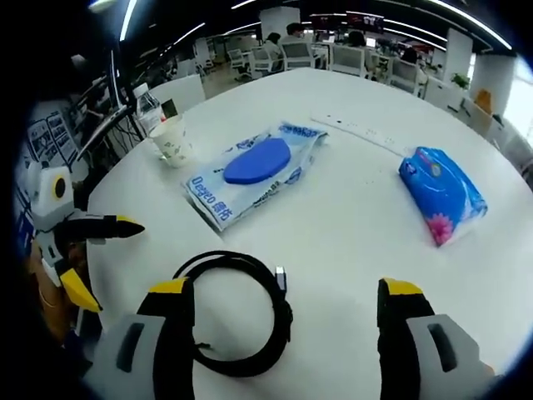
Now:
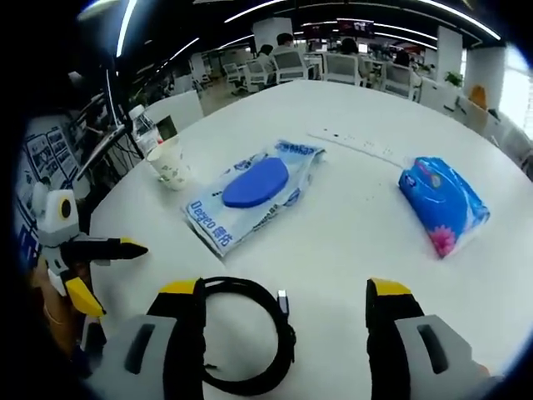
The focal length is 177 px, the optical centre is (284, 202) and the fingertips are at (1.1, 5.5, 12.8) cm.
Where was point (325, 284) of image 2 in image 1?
[323, 264]
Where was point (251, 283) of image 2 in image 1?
[250, 258]
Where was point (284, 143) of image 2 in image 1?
[287, 125]
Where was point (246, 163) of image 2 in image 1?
[249, 143]
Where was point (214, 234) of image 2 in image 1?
[214, 209]
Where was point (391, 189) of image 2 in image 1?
[392, 176]
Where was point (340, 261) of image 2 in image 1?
[339, 242]
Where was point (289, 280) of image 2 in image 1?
[287, 259]
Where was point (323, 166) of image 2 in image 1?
[325, 149]
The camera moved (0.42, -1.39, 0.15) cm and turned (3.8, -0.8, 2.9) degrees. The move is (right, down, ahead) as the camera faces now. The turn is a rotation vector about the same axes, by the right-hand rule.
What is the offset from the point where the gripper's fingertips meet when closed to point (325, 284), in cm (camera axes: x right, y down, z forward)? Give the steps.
Same point in image 1: (323, 264)
Lens distortion: too large to triangulate
Estimated depth ≈ 16.8 cm
Right of the camera ≈ 4.3 cm
Down from the camera ≈ 8.7 cm
Offset = (right, down, depth) - fingertips = (4.3, 8.7, 16.8) - (1.1, 5.5, 12.8) = (3.2, 3.2, 4.0) cm
Would the fingertips close on that exact spot? no
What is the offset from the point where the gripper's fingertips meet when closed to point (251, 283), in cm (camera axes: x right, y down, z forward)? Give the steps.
Same point in image 1: (250, 258)
Lens distortion: too large to triangulate
Estimated depth ≈ 16.6 cm
Right of the camera ≈ -3.3 cm
Down from the camera ≈ 8.4 cm
Offset = (right, down, depth) - fingertips = (-3.3, 8.4, 16.6) - (1.1, 5.5, 12.8) = (-4.4, 2.9, 3.8) cm
Would the fingertips close on that exact spot? no
